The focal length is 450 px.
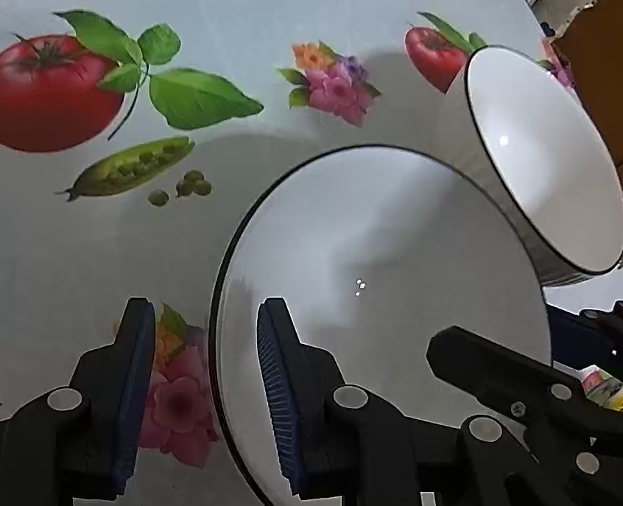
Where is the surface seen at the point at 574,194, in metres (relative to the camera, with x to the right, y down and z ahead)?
(0.153, -0.027, 0.226)

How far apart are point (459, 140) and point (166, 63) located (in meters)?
0.135

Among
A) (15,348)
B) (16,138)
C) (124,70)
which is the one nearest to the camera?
(15,348)

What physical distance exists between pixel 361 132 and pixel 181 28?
0.105 m

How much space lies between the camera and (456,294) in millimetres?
156

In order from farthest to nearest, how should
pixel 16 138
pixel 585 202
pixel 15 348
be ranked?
pixel 585 202 → pixel 16 138 → pixel 15 348

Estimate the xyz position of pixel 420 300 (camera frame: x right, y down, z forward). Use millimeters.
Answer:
(40, 18, 162)

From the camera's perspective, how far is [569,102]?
21.6cm

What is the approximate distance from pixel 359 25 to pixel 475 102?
0.099 meters

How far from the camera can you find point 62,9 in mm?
177

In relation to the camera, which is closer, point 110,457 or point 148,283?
point 110,457

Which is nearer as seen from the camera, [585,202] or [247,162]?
[247,162]

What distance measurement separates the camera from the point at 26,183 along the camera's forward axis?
14.5cm

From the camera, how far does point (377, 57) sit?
0.251 m

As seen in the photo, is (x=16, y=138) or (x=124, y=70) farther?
(x=124, y=70)

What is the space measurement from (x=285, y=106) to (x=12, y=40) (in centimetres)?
13.7

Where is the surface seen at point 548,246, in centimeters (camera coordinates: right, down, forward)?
(9.1, 0.0, 15.5)

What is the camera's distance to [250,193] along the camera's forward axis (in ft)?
0.602

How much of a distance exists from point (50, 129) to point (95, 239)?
0.174 feet

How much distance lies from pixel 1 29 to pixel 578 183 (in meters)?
0.315

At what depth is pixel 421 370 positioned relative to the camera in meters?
0.162

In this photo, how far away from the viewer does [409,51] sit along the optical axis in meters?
0.267

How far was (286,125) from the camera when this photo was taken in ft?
0.668
